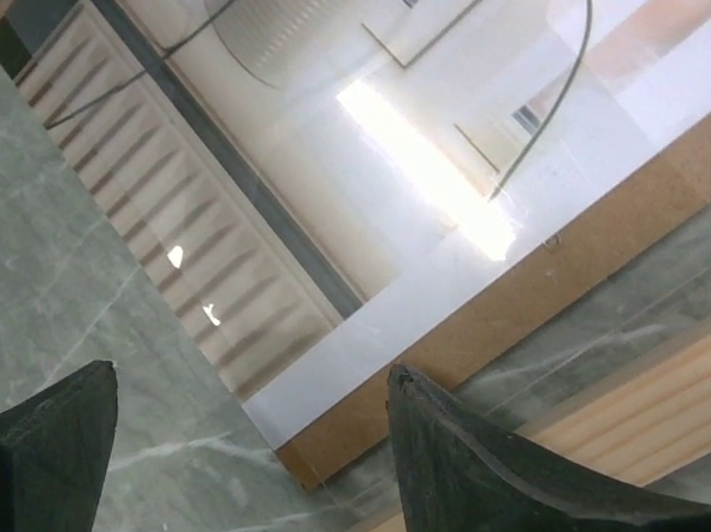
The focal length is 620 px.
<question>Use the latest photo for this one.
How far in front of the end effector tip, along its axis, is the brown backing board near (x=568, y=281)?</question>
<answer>Around 18 millimeters to go.</answer>
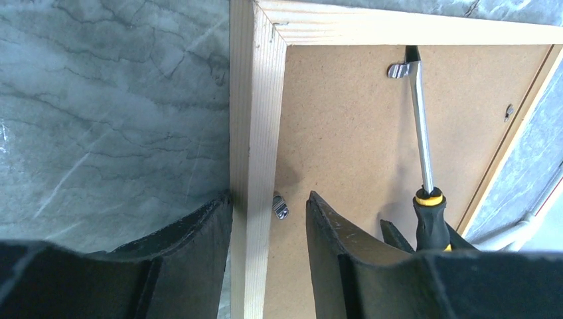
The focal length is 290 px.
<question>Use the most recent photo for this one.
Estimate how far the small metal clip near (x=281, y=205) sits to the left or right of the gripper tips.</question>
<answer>It comes to 6 millimeters to the right.</answer>
